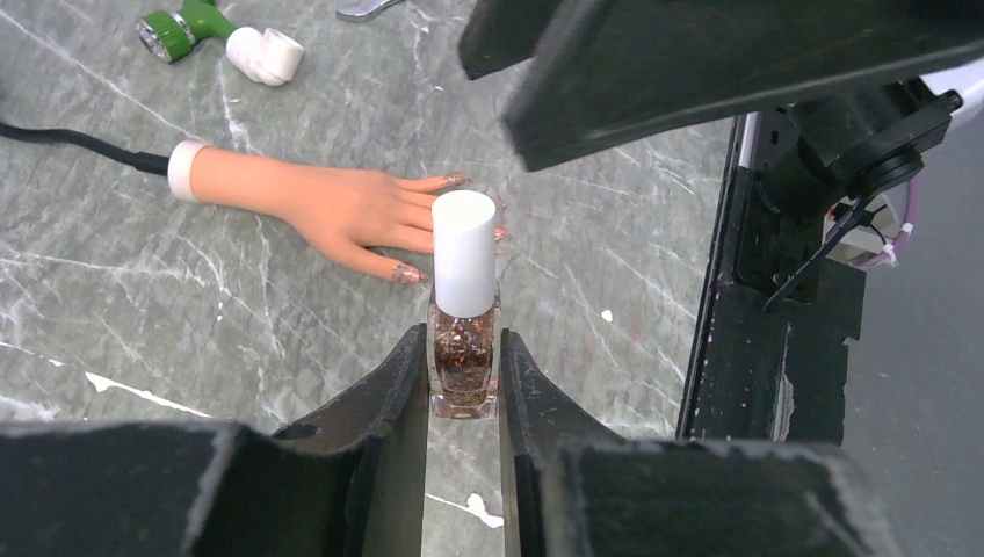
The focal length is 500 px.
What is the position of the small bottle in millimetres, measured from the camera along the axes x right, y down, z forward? -7, 9, 129
